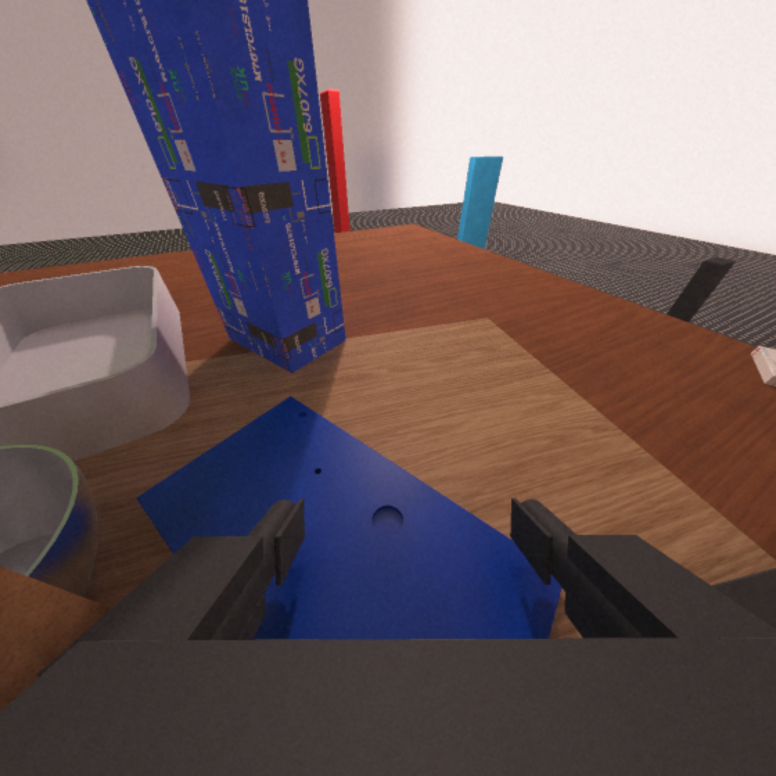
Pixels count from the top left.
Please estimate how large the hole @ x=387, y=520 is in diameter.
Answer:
~0.7in
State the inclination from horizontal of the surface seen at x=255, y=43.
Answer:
~90°
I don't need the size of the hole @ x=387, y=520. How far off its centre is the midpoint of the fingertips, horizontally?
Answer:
~0.5in
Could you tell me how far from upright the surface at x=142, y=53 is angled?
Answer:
~0°
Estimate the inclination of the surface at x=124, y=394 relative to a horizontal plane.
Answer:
~90°
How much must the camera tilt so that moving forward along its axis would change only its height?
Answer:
~49°
